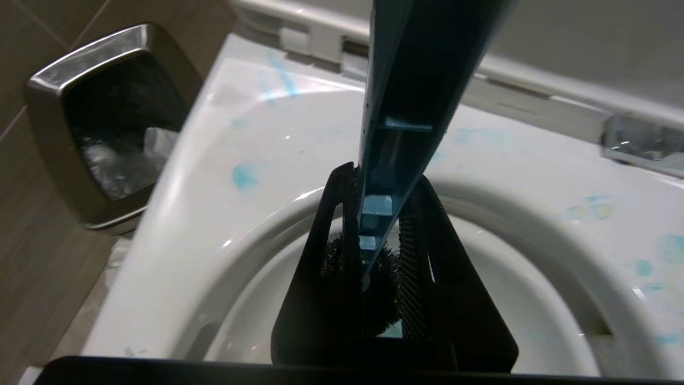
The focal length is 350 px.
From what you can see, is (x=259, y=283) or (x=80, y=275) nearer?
(x=259, y=283)

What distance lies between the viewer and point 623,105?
170 mm

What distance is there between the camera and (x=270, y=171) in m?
0.203

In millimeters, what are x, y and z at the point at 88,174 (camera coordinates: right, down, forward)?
(-258, -20, 346)

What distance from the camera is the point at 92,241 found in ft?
1.798

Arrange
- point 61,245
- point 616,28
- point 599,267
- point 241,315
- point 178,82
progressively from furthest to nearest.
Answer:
1. point 61,245
2. point 178,82
3. point 241,315
4. point 599,267
5. point 616,28

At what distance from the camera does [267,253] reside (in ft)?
0.735

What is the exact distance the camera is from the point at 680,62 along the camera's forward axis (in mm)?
143

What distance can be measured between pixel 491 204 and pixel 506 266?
6.5cm

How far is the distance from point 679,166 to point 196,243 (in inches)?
10.74

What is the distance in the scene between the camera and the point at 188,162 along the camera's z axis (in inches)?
8.12

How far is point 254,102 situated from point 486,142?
14.4 centimetres

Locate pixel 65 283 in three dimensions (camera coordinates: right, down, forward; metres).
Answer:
(-0.429, 0.138, 0.526)

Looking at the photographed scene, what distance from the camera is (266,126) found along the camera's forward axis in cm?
21.2

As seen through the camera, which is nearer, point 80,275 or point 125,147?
point 125,147

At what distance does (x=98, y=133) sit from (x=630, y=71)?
19.52 inches

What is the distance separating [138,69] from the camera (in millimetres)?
423

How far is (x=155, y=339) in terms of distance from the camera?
177 mm

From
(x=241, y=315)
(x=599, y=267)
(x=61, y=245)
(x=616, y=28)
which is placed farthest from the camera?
(x=61, y=245)

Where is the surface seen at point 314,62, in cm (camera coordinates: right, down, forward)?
(-1.8, -8.5, 22.2)

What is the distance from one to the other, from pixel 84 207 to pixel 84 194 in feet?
0.048

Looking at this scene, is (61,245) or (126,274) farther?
(61,245)

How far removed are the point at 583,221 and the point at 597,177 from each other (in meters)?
0.028
